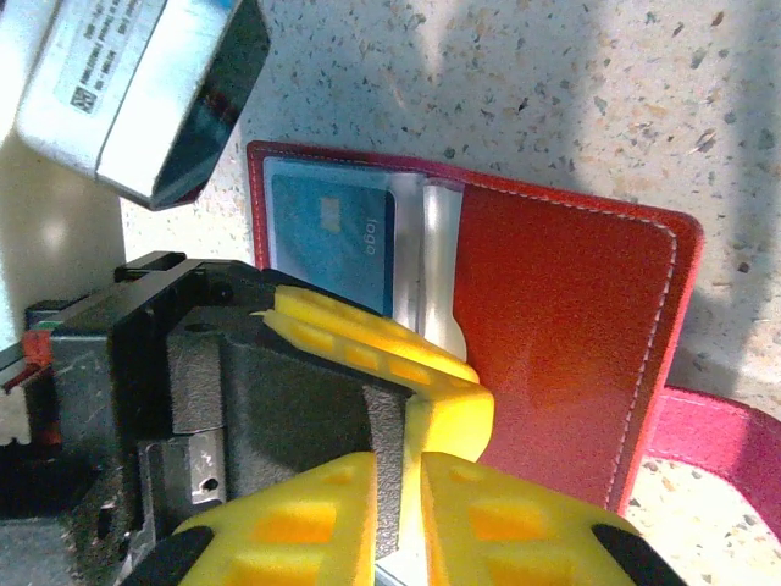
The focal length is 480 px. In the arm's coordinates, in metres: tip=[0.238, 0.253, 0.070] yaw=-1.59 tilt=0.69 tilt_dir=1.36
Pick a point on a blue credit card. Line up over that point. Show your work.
Blue credit card: at (332, 237)
Spot straight below the gripper: (437, 442)
Error right in the image ≈ -0.068 m
Error up in the image ≈ 0.030 m
Image right, in the arm's axes = (cos(yaw), sin(yaw)) = (cos(-1.59), sin(-1.59)) = (-0.019, -1.000)
Image up, in the arm's axes = (-sin(yaw), cos(yaw)) = (1.000, -0.019)
Move = error right × image right + error up × image up = -0.068 × (-0.019, -1.000) + 0.030 × (1.000, -0.019) = (0.031, 0.067) m
New position = tip + move = (0.238, 0.253) + (0.031, 0.067) = (0.269, 0.320) m
Length of the move = √(0.031² + 0.067²) = 0.074 m
Lined up before moving (within 0.02 m)? 0.074 ≥ 0.02, so no
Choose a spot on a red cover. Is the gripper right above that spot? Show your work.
Red cover: at (574, 281)
Spot straight below the gripper: (437, 442)
Error right in the image ≈ 0.012 m
Error up in the image ≈ 0.029 m
Image right, in the arm's axes = (cos(yaw), sin(yaw)) = (cos(-1.59), sin(-1.59)) = (-0.019, -1.000)
Image up, in the arm's axes = (-sin(yaw), cos(yaw)) = (1.000, -0.019)
Move = error right × image right + error up × image up = 0.012 × (-0.019, -1.000) + 0.029 × (1.000, -0.019) = (0.029, -0.013) m
New position = tip + move = (0.238, 0.253) + (0.029, -0.013) = (0.267, 0.240) m
Length of the move = √(0.029² + (-0.013)²) = 0.032 m
Lined up (within 0.02 m)? 0.032 ≥ 0.02, so no
